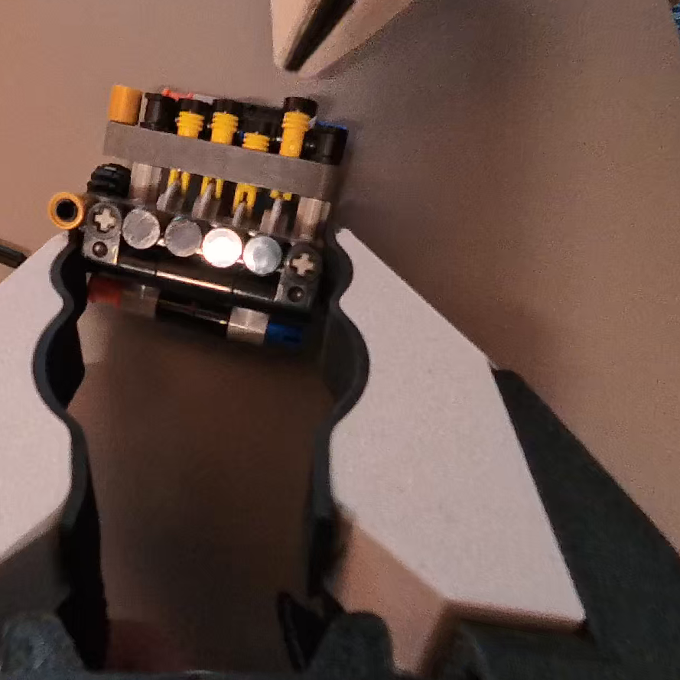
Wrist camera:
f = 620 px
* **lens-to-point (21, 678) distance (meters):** 0.049
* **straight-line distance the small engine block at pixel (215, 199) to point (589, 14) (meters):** 0.111
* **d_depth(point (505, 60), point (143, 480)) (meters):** 0.028
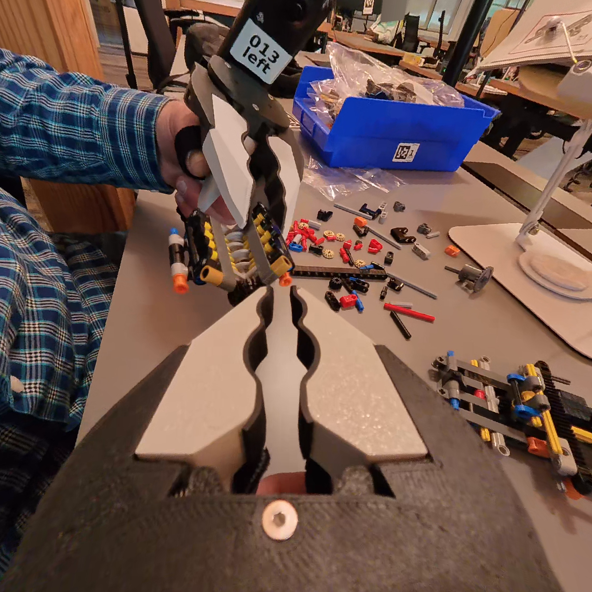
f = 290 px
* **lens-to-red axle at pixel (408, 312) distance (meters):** 0.281
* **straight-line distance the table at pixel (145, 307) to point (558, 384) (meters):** 0.352
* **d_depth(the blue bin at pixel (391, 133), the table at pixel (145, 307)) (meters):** 0.261
